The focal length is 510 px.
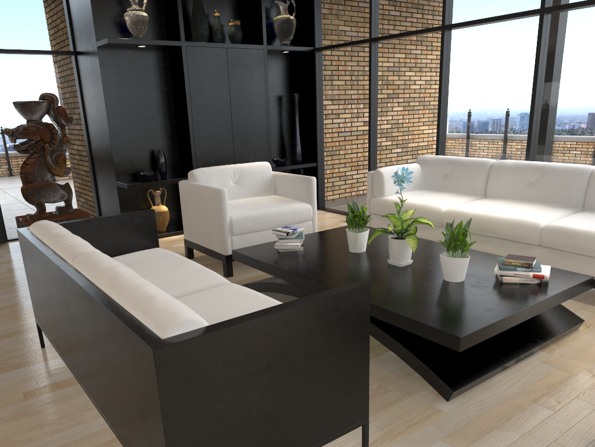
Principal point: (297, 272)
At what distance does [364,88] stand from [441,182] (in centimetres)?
176

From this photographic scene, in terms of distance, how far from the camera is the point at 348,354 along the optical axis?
184 cm

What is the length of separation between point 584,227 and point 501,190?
1.09 m

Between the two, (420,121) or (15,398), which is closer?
(15,398)

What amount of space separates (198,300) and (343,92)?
4.63 metres

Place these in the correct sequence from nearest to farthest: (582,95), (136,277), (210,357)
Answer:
(210,357) < (136,277) < (582,95)

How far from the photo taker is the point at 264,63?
6.06 m

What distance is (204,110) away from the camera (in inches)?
226

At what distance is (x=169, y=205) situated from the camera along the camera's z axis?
612cm

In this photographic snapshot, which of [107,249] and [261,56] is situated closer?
[107,249]

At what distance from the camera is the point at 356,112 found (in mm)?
6163

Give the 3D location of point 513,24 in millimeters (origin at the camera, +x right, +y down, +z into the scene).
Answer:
(1867, -2146, 4436)

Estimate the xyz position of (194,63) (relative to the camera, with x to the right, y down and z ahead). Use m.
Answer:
(-1.11, -2.27, 5.56)

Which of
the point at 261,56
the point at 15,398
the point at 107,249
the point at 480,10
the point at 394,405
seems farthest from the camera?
the point at 261,56

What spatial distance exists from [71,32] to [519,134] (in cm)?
493

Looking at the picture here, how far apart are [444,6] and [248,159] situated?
2672mm

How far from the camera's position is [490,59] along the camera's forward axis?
4672mm

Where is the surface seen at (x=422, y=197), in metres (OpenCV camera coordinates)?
(1.13, -0.68, 4.66)

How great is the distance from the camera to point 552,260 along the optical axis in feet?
11.8

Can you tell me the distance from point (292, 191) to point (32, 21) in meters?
3.53

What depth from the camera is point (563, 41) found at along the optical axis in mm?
4145

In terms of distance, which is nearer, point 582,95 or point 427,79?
point 582,95

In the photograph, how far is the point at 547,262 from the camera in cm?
365
